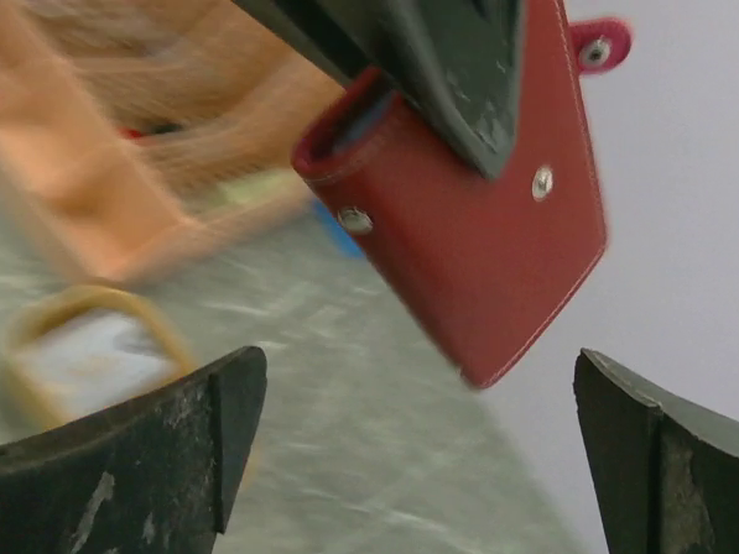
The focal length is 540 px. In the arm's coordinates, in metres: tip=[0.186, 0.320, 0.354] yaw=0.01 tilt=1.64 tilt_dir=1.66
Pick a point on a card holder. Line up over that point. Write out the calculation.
Card holder: at (483, 247)
Spot straight below the gripper: (419, 361)
Gap right in the image ≈ -0.008 m (measured parallel to the ground, though from here the point appears right of the landing spot)
Gap up in the image ≈ 0.017 m
Image right, in the arm's axes = (cos(yaw), sin(yaw)) = (cos(0.01), sin(0.01)) = (1.000, 0.010)
Image up, in the arm's axes = (-sin(yaw), cos(yaw)) = (-0.010, 1.000)
Move = gap right × image right + gap up × image up = -0.008 × (1.000, 0.010) + 0.017 × (-0.010, 1.000) = (-0.008, 0.017) m
Goal = tip + move = (0.186, 0.320) + (-0.008, 0.017) = (0.178, 0.337) m
Length of the move = √((-0.008)² + 0.017²) = 0.019 m
Already lined up (within 0.02 m)? 0.019 < 0.02, so yes
